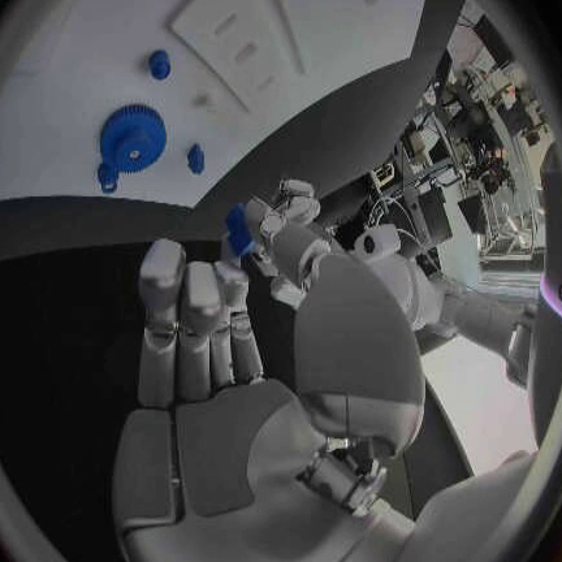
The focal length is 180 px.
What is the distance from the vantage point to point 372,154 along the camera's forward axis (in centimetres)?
42.1

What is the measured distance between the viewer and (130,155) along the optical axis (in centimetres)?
10.2

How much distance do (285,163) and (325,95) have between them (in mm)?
140

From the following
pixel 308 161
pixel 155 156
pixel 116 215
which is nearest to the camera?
pixel 155 156

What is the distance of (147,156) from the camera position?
0.372 ft

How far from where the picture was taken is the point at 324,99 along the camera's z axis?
18.7 cm

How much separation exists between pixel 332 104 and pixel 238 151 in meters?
0.148

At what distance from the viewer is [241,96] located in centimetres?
12.9

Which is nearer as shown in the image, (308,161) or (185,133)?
(185,133)

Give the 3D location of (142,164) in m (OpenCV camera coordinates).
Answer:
(-0.125, -0.087, 0.115)

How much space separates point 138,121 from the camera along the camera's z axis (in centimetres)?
8.6

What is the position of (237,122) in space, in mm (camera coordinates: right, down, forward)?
(-46, -144, 164)

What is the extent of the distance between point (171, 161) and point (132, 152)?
62 mm

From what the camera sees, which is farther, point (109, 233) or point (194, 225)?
point (194, 225)

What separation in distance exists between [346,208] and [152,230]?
4.542 feet

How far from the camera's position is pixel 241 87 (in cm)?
12.0

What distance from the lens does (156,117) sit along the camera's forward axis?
0.097 metres

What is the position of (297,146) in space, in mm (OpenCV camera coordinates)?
(32, -187, 272)

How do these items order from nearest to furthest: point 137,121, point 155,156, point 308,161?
point 137,121 → point 155,156 → point 308,161

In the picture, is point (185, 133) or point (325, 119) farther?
point (325, 119)

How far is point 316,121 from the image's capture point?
8.96 inches

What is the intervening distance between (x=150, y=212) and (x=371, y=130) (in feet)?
1.471
